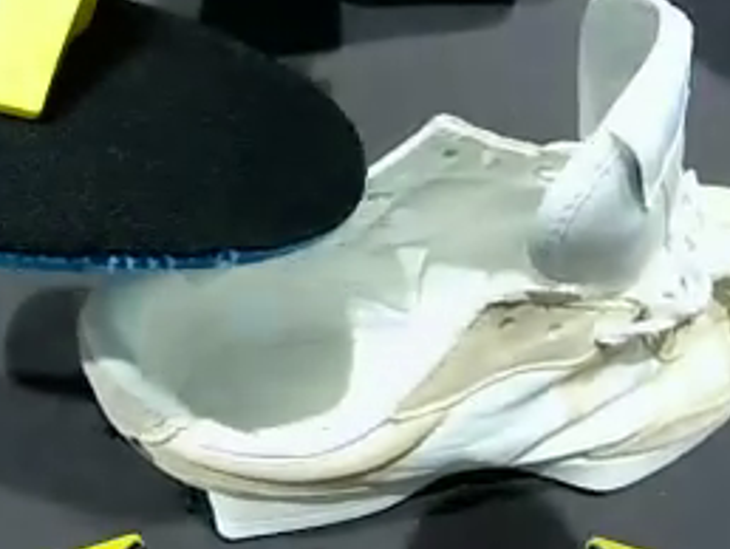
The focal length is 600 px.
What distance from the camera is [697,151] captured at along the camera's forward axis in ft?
0.983

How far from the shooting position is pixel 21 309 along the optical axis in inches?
11.48

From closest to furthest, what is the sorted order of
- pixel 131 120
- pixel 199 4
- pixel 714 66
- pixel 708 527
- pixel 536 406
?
pixel 131 120
pixel 536 406
pixel 708 527
pixel 714 66
pixel 199 4

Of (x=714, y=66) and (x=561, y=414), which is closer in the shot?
(x=561, y=414)

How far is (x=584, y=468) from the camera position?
206 millimetres

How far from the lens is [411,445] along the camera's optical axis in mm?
159

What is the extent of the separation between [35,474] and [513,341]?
0.760ft

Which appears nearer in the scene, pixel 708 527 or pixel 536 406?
pixel 536 406

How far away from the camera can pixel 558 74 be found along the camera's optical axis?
13.24 inches

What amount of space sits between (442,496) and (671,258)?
128 mm

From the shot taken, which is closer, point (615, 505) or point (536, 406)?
point (536, 406)

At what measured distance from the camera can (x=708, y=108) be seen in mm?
316

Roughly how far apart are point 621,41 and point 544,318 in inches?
2.87

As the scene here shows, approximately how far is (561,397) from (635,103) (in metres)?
0.098

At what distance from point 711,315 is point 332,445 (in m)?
0.141

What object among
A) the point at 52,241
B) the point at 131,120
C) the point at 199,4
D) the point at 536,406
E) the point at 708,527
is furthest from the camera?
the point at 199,4

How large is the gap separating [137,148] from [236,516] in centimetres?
15.2

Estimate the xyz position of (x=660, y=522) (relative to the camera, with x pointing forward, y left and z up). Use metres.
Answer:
(0.208, -0.121, -0.099)

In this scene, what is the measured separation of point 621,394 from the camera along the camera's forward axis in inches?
7.20

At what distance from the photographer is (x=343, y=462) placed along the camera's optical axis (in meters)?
0.159

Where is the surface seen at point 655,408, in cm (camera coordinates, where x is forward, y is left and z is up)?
(18.5, -10.0, -4.5)

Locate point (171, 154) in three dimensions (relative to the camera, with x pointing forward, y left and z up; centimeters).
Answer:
(11.9, 4.0, 2.6)

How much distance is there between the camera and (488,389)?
0.511 feet
